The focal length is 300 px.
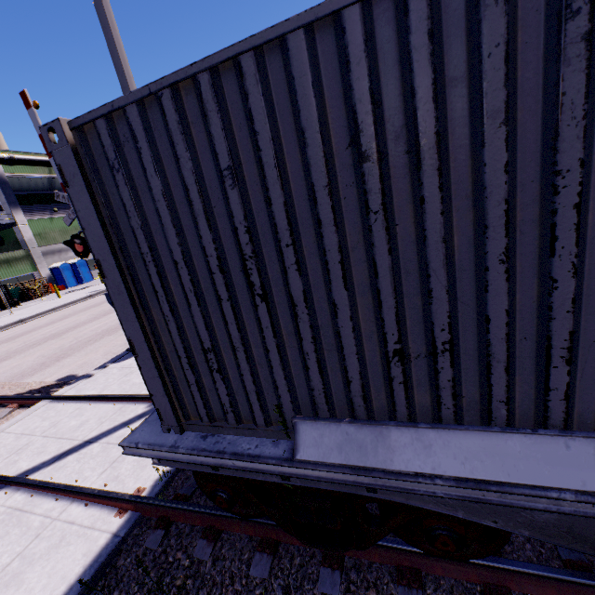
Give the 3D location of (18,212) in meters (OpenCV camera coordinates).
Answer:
(-29.46, -8.97, 31.38)

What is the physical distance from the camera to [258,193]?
184 centimetres

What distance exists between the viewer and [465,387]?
1.84 metres

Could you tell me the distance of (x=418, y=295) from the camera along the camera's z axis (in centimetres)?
174

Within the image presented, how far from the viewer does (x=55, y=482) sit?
463 centimetres

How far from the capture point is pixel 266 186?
1775 millimetres

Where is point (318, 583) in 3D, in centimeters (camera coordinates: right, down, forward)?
(19, 260, 271)

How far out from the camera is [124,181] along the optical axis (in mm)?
2078

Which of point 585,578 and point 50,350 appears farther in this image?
point 50,350

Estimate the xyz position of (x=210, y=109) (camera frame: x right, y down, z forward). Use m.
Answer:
(-0.50, -1.09, 1.72)

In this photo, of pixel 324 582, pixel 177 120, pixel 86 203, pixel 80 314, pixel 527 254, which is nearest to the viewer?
pixel 527 254

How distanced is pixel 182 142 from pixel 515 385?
97.7 inches

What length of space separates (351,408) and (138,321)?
1.82 m

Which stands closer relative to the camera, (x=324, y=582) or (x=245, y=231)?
(x=245, y=231)

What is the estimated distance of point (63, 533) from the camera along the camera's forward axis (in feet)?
12.3

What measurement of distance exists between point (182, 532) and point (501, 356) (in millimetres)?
3929

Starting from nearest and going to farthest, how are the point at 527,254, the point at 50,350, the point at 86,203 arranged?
the point at 527,254 → the point at 86,203 → the point at 50,350

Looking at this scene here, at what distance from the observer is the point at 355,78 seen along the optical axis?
146 centimetres

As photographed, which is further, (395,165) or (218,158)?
(218,158)

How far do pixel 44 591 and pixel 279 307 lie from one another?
13.4 ft

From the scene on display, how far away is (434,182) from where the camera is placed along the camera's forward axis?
59.1 inches

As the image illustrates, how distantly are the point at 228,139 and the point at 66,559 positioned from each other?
4.82 m

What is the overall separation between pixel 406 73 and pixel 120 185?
191 centimetres
